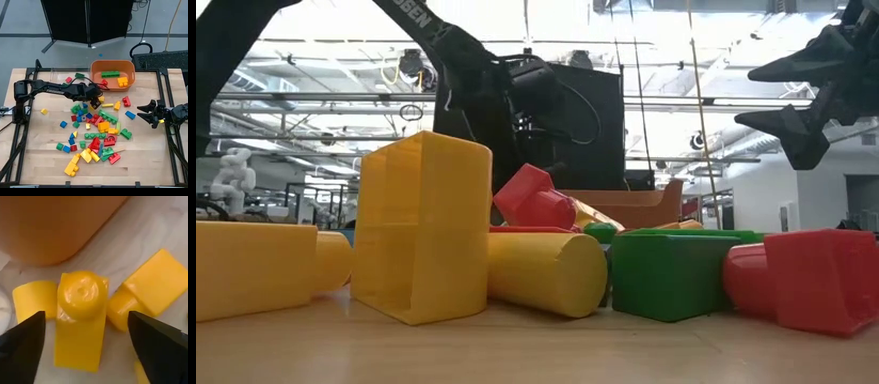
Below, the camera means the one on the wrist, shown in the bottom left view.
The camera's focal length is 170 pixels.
<question>Looking at the yellow one-stud block at (81, 321), how wide is it, in inches? Just the number.</question>
<answer>1.2</answer>
